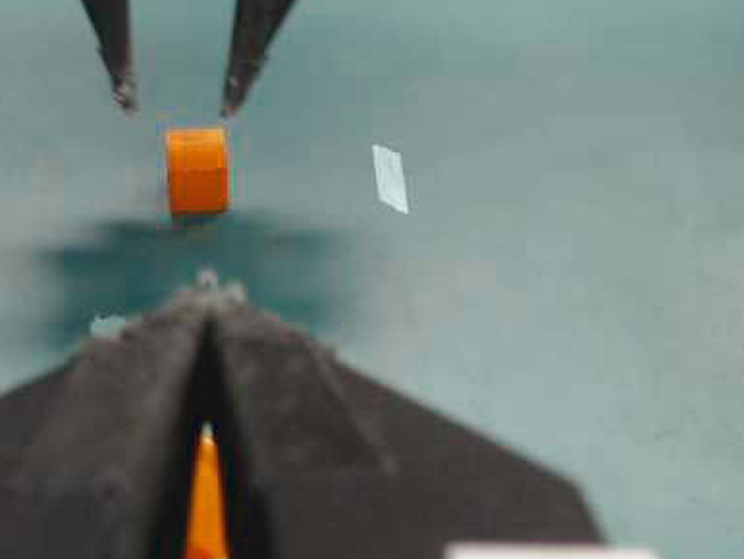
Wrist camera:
the block at column 197, row 172 measured length: 36mm
the block at column 197, row 172 width: 25mm
